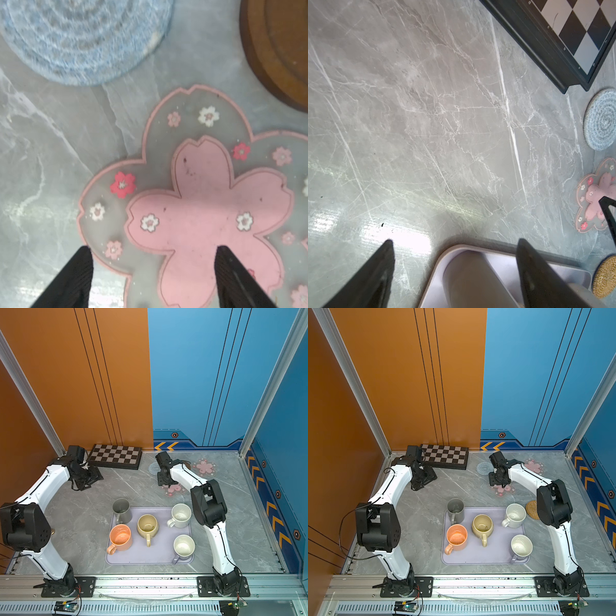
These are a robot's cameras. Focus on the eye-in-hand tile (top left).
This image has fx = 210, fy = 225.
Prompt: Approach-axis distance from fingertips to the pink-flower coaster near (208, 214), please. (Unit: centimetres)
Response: Looks like 3.6 cm.

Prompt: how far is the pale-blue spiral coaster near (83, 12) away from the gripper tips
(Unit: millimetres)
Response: 127 mm away.

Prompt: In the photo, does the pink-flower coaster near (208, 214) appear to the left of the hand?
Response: No

